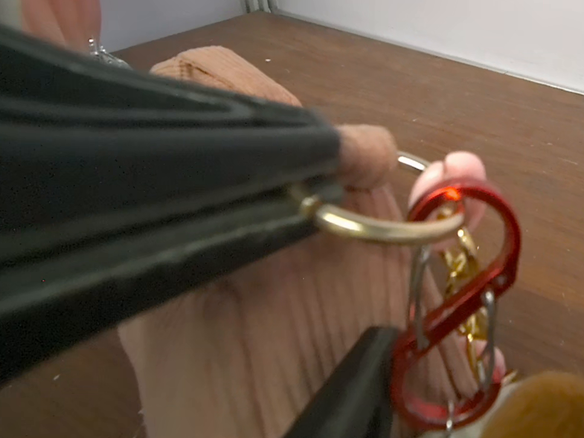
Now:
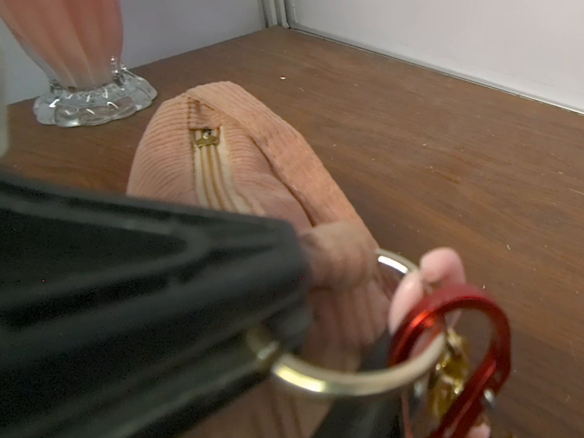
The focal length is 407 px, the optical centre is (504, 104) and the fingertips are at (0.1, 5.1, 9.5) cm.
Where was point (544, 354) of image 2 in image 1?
[538, 305]
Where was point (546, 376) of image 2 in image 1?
[541, 324]
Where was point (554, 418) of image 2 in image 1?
[548, 361]
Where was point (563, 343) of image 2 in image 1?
[557, 295]
